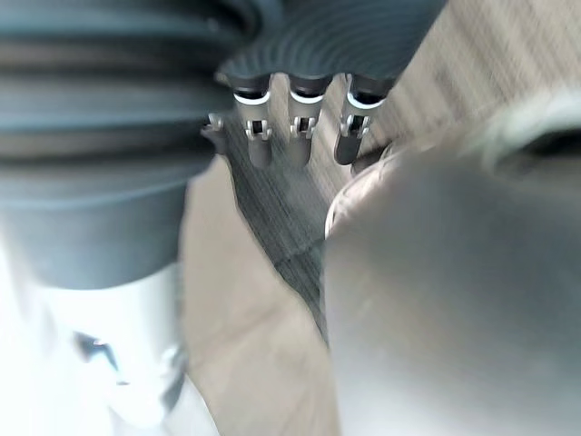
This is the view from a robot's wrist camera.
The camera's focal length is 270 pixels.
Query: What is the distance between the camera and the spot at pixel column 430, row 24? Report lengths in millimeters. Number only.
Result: 64
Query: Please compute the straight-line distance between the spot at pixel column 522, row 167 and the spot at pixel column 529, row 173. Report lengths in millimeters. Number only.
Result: 8
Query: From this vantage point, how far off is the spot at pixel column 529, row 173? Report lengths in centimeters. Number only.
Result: 9.9
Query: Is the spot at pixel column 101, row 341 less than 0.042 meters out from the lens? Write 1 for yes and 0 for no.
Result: 0
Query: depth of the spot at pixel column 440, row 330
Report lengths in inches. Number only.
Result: 3.3
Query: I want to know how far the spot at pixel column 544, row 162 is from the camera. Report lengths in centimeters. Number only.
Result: 11.8
